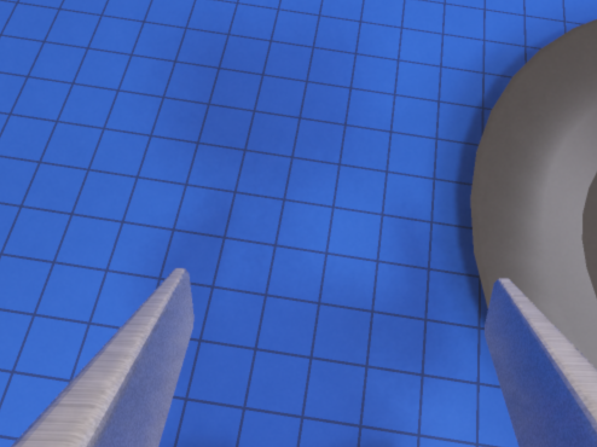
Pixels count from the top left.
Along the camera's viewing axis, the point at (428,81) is 26 cm out.
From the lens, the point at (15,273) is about 22 cm away.
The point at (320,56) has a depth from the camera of 27 cm.
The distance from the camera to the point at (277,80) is 26 cm.
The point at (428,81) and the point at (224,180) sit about 11 cm from each other.
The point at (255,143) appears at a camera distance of 25 cm.
